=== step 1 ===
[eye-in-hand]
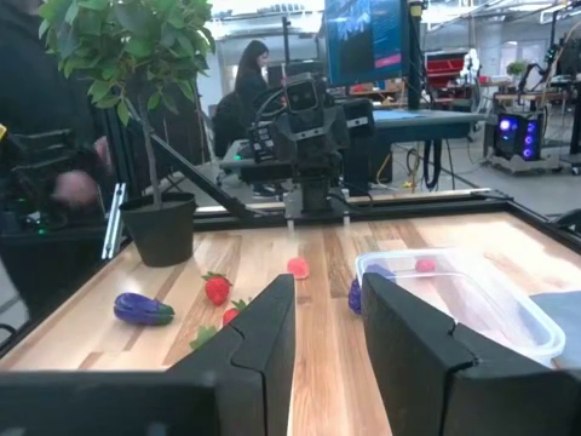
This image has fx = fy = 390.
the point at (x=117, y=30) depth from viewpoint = 47.3cm.
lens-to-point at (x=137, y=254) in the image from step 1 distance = 68.6cm.
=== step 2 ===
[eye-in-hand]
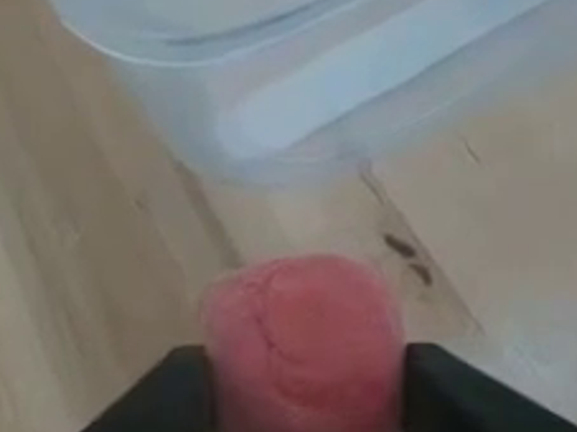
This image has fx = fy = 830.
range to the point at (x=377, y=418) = 11.0cm.
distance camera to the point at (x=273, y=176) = 14.1cm.
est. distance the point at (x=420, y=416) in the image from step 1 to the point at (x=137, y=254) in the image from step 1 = 68.2cm.
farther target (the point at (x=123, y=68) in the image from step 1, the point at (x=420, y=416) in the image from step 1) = The point at (x=123, y=68) in the image from step 1.
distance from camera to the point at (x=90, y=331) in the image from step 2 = 13.2cm.
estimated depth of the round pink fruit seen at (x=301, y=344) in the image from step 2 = 11.0cm.
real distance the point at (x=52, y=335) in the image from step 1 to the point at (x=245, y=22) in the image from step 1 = 439.4cm.
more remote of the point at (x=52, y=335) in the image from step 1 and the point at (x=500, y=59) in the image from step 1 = The point at (x=500, y=59) in the image from step 1.
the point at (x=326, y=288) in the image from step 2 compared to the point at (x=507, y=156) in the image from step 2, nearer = The point at (x=326, y=288) in the image from step 2.
